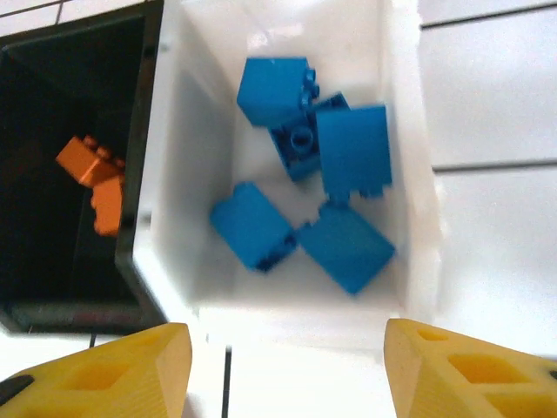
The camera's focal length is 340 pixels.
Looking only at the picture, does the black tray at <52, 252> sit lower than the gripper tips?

no

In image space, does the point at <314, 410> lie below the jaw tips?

yes

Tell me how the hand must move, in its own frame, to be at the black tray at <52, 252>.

left: 15 centimetres; down: 5 centimetres; forward: 13 centimetres

